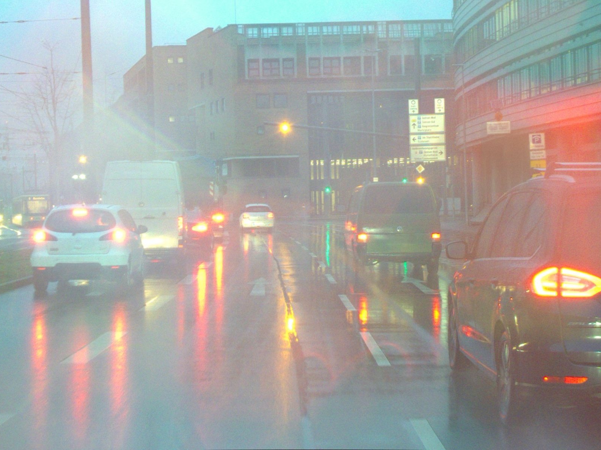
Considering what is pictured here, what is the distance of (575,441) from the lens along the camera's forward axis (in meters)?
7.38

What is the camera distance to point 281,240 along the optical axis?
65874mm

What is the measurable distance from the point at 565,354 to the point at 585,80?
3084 cm

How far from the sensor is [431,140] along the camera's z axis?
79160 mm

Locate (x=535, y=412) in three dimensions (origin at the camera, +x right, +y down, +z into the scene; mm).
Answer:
(1363, 1084, 7473)

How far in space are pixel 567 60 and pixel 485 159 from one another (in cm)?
1752

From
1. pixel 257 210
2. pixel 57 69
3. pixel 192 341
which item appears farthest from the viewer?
pixel 257 210

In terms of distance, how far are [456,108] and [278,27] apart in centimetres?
1196

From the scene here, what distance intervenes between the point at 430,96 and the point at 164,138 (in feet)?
54.1

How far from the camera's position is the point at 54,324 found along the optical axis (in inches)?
869

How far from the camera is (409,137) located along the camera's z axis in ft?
260

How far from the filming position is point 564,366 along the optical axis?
7.43 m

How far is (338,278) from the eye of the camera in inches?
3132

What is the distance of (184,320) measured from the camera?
2913cm

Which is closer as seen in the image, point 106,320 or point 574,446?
point 574,446

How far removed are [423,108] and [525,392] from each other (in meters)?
72.4

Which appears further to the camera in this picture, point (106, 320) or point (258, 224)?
point (258, 224)

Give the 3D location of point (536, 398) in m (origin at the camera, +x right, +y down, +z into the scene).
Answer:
(1.35, 0.99, 7.39)

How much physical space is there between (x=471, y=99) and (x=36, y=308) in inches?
2339

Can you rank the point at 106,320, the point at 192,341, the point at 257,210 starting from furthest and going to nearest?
1. the point at 257,210
2. the point at 192,341
3. the point at 106,320

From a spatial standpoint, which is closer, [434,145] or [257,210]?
[257,210]

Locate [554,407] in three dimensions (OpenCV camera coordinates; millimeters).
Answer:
(1468, 1051, 7434)

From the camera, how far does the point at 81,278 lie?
2209cm
